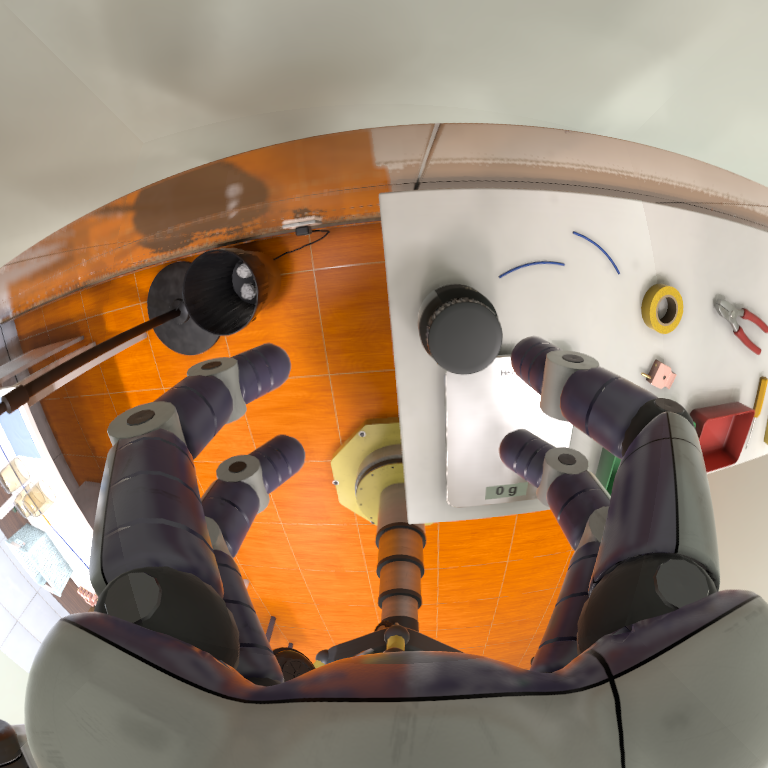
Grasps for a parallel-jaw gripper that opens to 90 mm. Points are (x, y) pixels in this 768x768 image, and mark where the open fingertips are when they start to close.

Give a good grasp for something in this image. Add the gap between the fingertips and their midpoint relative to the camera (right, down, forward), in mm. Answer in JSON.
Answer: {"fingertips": [[419, 350], [497, 302]], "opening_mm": 90, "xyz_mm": [73, -56, 339]}

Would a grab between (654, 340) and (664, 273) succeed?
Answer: Yes

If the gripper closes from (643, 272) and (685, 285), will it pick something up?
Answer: No

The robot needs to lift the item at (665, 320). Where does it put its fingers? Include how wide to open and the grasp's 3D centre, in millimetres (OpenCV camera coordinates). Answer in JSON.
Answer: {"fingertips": [[651, 337], [668, 277]], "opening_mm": 83, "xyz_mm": [354, -98, 354]}

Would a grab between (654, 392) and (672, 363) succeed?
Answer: Yes

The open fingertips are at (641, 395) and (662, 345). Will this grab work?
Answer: Yes

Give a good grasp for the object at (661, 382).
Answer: [[647, 389], [665, 355]]

